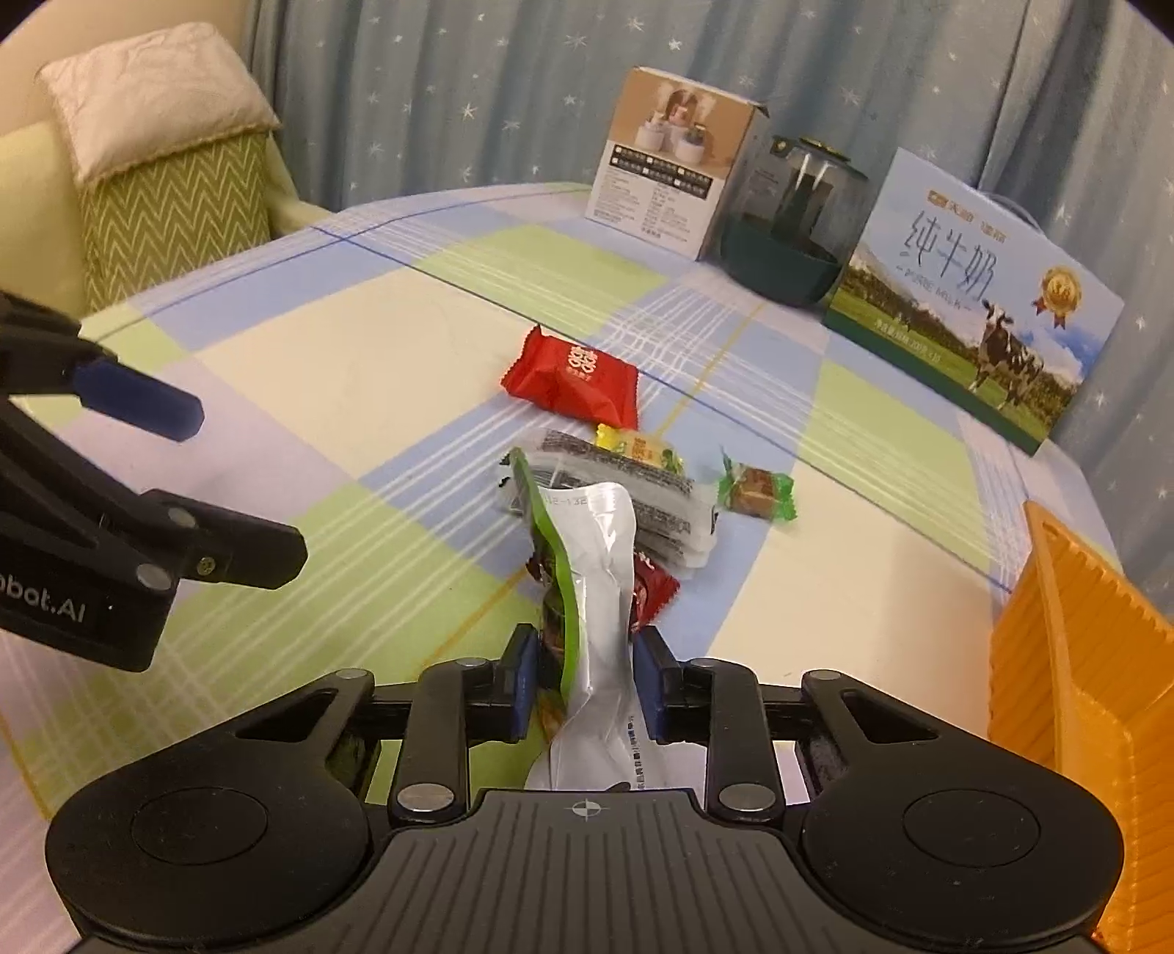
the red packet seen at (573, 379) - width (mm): 37
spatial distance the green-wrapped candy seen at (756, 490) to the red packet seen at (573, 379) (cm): 10
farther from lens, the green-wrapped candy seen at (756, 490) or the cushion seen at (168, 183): cushion
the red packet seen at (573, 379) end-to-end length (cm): 6
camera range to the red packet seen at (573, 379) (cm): 26
